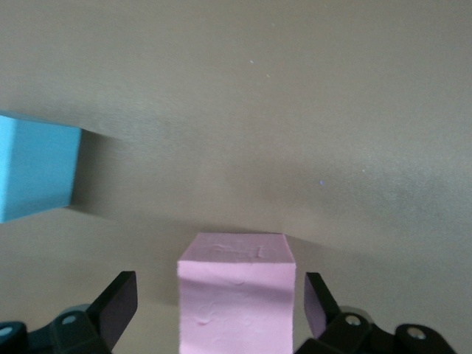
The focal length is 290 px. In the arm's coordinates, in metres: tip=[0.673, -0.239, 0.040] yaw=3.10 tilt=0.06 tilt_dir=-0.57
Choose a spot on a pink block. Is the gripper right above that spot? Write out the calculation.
Pink block: pixel (236, 294)
Going straight down, the gripper lands at: (220, 288)
Offset right in the image ≈ 0.010 m
Offset up in the image ≈ 0.002 m
Image right, in the arm's axes = (cos(yaw), sin(yaw)) = (cos(3.10), sin(3.10)) = (-0.999, 0.042)
Image up, in the arm's axes = (-sin(yaw), cos(yaw)) = (-0.042, -0.999)
Move = offset right × image right + offset up × image up = 0.010 × (-0.999, 0.042) + 0.002 × (-0.042, -0.999) = (-0.010, -0.002) m
Target = tip + move = (0.673, -0.239) + (-0.010, -0.002) = (0.663, -0.241) m
Length of the move = √((-0.010)² + (-0.002)²) = 0.010 m
Lined up (within 0.02 m)? 0.010 < 0.02, so yes
